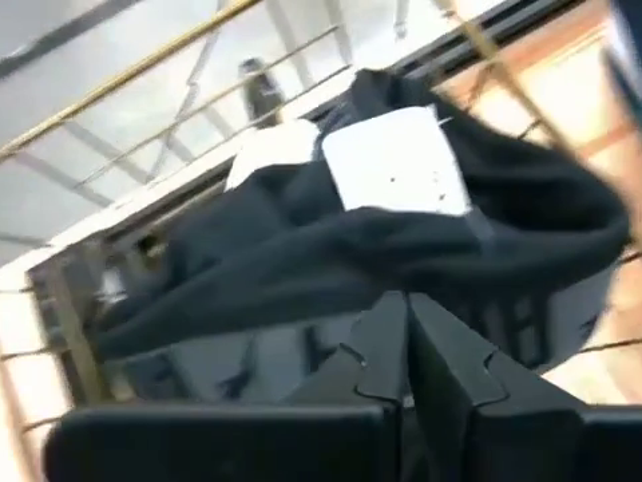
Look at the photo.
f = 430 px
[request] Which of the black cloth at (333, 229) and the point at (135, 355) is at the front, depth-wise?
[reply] black cloth at (333, 229)
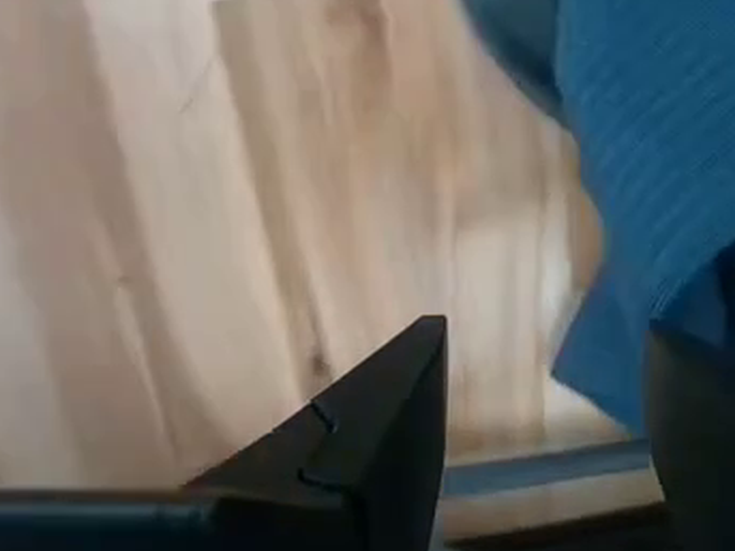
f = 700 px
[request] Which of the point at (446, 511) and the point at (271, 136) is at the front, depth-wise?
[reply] point at (271, 136)
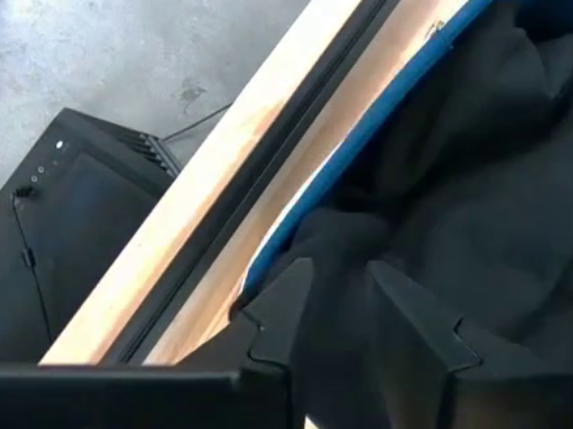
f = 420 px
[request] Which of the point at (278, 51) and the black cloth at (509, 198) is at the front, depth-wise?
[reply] black cloth at (509, 198)
